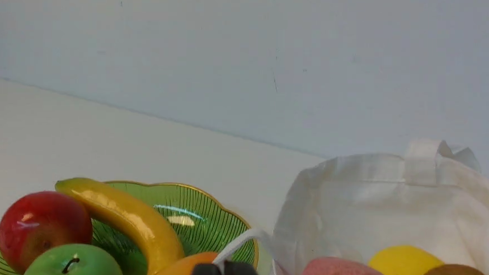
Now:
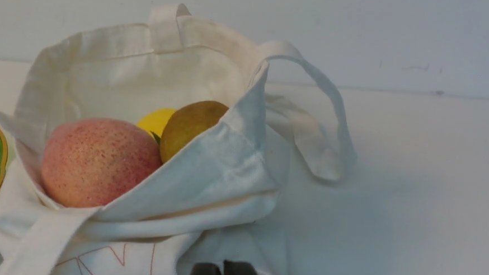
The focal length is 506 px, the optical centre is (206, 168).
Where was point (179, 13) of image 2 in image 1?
[440, 152]
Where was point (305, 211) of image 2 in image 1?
out of view
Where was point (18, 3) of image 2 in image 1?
[272, 95]
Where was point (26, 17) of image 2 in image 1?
[276, 106]
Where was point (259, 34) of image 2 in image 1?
out of view
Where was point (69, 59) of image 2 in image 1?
[322, 178]
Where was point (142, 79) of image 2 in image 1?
[387, 202]
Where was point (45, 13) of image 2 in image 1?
[294, 106]
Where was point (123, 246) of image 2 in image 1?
out of view
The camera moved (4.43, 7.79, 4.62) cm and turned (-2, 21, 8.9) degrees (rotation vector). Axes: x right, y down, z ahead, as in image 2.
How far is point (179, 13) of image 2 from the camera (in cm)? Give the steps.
In image 1: (440, 152)
Lens distortion: small
Without the rotation = (440, 152) rotated by (2, -21, -8.9) degrees = (235, 117)
Parallax in y = 117 − 13 = 104 px
Pixels from centre = 117 − 168 = -51 px
Depth = (focal length × move down − pixels from centre × move ahead) ÷ parallax = (506 × 7.79 − (-51) × 4.62) ÷ 104 = (3941.74 − (-235.62)) ÷ 104 = 4177.36 ÷ 104 = 40.2 cm
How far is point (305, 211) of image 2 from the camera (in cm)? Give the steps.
In image 1: out of view, so can't triangulate
Depth by eye ≈ 39.2 cm
